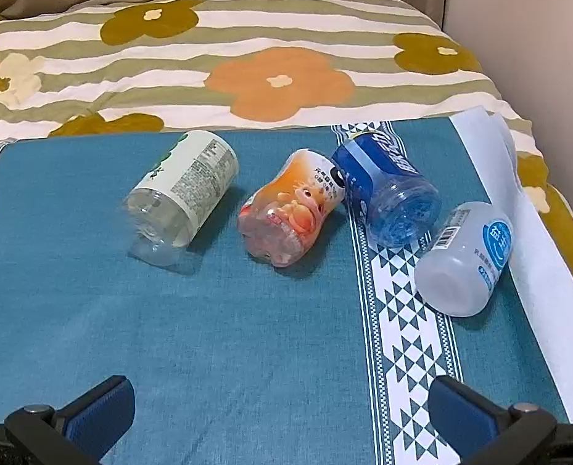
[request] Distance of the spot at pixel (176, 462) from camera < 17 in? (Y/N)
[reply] Y
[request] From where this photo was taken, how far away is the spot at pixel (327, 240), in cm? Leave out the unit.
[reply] 36.6
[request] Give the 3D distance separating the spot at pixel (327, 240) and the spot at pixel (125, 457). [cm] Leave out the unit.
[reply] 22.2
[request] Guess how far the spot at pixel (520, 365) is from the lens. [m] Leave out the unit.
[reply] 0.282
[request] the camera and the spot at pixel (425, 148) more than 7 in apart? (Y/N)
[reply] Y
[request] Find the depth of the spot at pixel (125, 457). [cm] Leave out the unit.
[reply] 24.6
